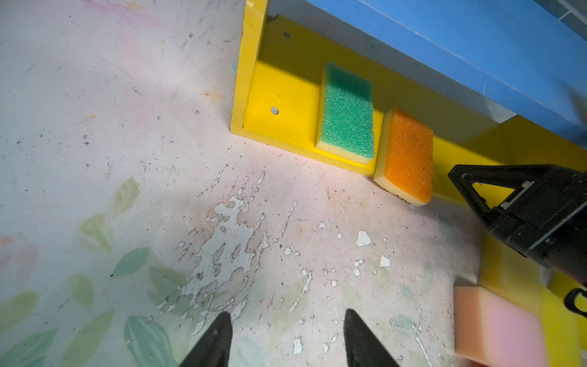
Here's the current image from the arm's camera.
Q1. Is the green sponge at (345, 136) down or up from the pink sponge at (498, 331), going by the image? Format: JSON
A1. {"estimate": "up"}

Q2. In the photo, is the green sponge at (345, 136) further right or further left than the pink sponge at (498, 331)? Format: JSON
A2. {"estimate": "left"}

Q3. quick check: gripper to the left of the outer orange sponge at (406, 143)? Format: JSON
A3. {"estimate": true}

